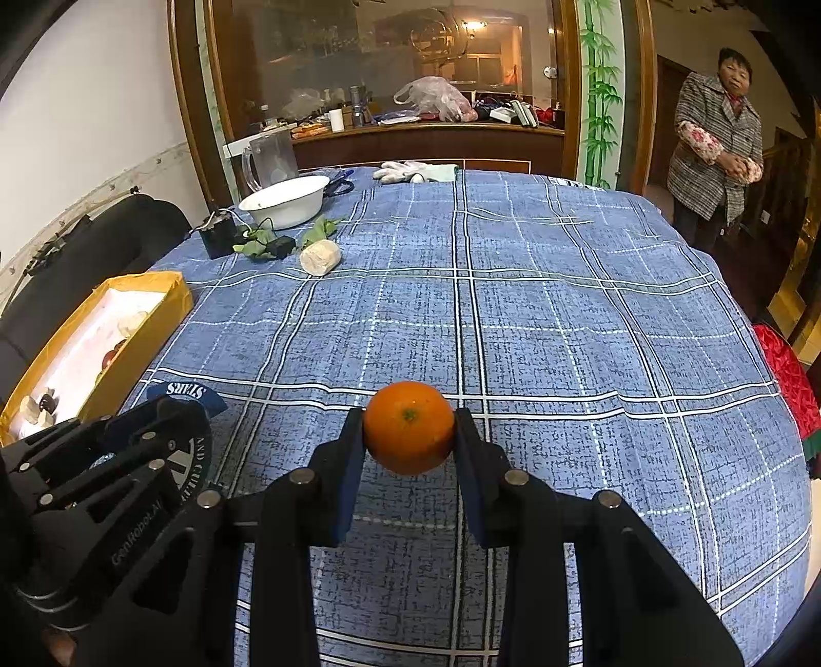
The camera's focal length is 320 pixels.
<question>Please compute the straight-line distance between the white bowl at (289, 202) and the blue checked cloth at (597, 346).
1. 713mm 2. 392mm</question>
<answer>2.</answer>
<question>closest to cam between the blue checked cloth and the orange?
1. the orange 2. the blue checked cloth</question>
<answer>1.</answer>
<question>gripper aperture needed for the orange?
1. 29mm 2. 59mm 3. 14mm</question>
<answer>1.</answer>
